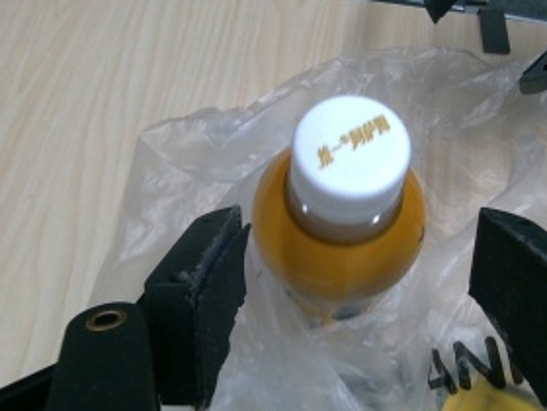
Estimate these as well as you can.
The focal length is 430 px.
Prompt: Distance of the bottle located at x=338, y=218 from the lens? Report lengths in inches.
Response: 4.3 in

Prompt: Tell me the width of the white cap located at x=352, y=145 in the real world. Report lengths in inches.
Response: 1.1 in

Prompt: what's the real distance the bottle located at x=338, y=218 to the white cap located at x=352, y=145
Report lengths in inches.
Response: 0.8 in

